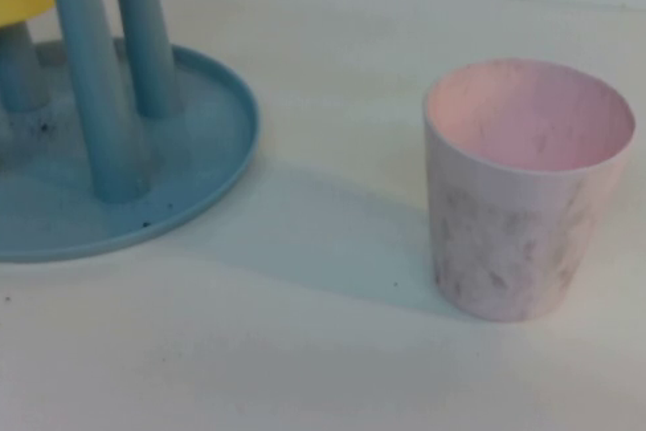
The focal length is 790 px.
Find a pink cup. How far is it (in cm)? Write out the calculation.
Position in the image: (528, 137)
Edge pixels: (530, 61), (530, 317)
Apparent size = 317 - 61 = 256 px
True size: about 10.6 cm
Depth = focal length * true size / apparent size = 790 * 10.6 / 256 = 32.7 cm
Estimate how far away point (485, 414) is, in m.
0.31
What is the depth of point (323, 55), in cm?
51.1
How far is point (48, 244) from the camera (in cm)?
37.0
